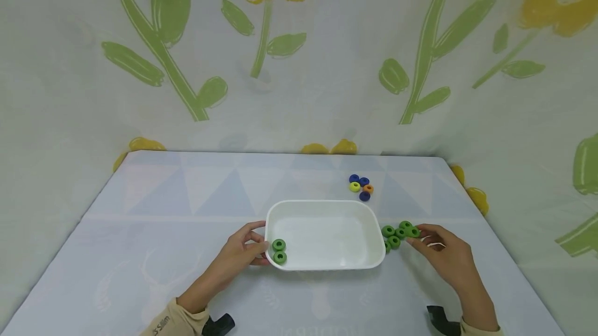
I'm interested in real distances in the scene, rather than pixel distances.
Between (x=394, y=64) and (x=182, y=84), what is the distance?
0.505 metres

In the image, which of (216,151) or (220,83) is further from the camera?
(216,151)

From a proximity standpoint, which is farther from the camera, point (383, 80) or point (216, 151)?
point (216, 151)

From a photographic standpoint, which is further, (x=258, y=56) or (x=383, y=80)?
(x=383, y=80)

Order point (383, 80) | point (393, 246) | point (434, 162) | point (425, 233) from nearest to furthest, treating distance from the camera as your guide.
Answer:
1. point (425, 233)
2. point (393, 246)
3. point (383, 80)
4. point (434, 162)

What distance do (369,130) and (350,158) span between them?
114 millimetres

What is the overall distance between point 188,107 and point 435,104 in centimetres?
67.2

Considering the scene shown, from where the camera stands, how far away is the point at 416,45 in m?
0.490

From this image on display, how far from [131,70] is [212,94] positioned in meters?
0.175

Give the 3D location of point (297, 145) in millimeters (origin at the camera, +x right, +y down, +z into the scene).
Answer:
(-10, -78, 697)

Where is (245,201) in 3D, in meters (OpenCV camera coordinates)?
(-0.141, 0.098, 0.561)

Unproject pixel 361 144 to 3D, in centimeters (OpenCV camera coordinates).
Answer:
(19.6, -8.3, 71.2)

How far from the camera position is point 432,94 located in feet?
1.953

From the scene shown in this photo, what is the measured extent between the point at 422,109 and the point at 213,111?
0.583 metres

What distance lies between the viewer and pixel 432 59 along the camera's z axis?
0.513 meters

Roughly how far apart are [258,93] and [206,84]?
0.124 meters

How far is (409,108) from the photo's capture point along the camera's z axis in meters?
0.617

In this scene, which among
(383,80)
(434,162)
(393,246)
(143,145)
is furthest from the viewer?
(434,162)

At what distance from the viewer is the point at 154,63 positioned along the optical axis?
0.485 metres

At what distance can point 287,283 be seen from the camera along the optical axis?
0.444 meters

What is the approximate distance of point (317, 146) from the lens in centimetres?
70.7

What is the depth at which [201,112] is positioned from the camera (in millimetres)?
585

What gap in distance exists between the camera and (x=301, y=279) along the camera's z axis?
44.8 centimetres
